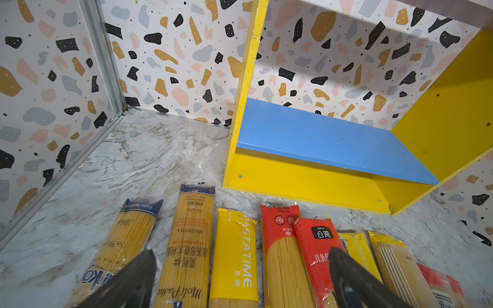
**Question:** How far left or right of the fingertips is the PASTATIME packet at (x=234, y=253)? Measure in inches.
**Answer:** Looks like 0.5 inches left.

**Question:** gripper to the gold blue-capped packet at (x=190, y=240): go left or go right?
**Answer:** I'm going with left.

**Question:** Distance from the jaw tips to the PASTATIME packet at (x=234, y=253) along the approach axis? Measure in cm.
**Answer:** Approx. 14.8 centimetres.

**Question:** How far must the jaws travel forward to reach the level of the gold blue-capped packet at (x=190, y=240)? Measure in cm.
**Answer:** 15.8 centimetres from the fingertips.

